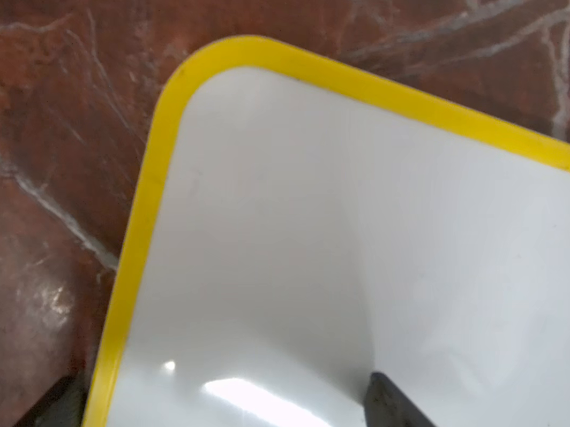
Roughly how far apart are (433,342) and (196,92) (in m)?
0.089

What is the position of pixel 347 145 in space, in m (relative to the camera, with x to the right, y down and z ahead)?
(0.014, -0.015, 0.088)

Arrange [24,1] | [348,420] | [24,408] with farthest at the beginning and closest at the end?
[348,420] > [24,408] > [24,1]

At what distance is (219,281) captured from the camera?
0.090 meters

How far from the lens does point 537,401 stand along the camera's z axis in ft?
0.409

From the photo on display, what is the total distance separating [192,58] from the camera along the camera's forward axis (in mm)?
76

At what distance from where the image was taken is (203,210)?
0.084 m

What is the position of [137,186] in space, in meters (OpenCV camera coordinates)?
(-0.035, -0.006, 0.079)

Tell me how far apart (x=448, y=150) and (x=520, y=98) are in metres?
0.023

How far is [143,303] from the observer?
0.086m

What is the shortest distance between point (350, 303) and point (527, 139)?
0.057 meters

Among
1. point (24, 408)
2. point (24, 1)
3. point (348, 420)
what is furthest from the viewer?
point (348, 420)

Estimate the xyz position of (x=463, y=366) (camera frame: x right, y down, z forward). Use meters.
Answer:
(0.048, 0.040, 0.115)

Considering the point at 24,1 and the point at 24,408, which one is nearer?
the point at 24,1

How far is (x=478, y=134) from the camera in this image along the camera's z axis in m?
0.096

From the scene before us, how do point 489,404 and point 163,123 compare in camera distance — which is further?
point 489,404

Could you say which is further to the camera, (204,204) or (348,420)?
(348,420)

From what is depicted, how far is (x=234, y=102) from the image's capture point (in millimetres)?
80

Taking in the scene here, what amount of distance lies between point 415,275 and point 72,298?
88 millimetres

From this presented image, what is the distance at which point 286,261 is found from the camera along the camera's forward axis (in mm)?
93

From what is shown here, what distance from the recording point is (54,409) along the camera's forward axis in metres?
0.075

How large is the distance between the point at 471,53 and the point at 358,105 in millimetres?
30

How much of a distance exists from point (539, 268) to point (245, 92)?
0.090 m
